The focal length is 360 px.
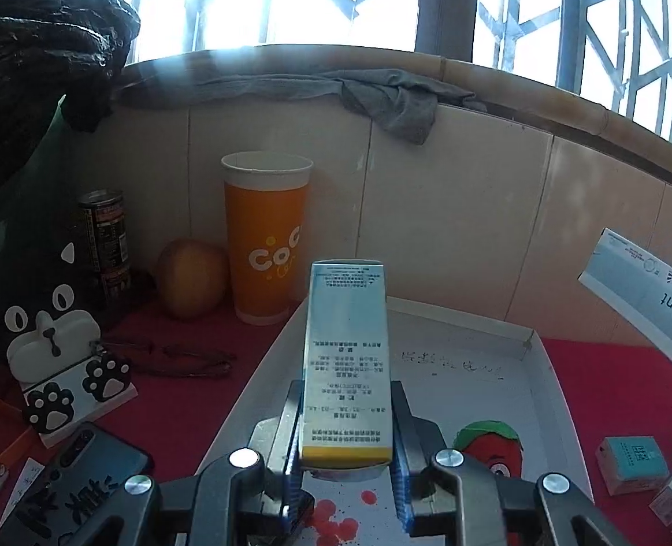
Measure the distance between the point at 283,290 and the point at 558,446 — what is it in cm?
29.9

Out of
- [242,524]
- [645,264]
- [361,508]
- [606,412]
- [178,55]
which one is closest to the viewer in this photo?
[242,524]

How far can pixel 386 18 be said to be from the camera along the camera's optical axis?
449 mm

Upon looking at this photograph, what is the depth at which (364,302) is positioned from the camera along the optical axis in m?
0.111

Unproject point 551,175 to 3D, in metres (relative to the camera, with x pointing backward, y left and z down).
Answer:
(-0.332, -0.237, -0.113)

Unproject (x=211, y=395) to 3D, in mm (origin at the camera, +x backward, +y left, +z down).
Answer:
(-275, 106, 102)

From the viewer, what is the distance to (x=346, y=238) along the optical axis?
1.270 ft

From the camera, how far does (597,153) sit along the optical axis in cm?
31.2

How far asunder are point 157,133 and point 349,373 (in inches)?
14.95

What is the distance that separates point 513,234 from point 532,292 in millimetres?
83

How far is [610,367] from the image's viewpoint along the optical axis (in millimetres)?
354

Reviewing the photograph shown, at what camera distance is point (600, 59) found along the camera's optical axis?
0.444 meters

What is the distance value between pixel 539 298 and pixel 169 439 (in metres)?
0.427

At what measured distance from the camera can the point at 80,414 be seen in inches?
8.28

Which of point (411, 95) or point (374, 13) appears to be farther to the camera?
point (374, 13)

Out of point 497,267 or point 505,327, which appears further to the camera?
point 497,267

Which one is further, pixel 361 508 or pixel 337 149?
pixel 337 149

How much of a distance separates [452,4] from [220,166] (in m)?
0.375

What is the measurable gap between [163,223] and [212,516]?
402 millimetres

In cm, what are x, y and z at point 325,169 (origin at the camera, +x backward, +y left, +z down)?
(-35.8, 1.2, -10.7)

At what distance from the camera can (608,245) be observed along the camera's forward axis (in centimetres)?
17.9

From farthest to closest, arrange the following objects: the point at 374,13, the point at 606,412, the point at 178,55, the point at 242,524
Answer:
the point at 374,13 → the point at 178,55 → the point at 606,412 → the point at 242,524

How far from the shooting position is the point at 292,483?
0.240 ft
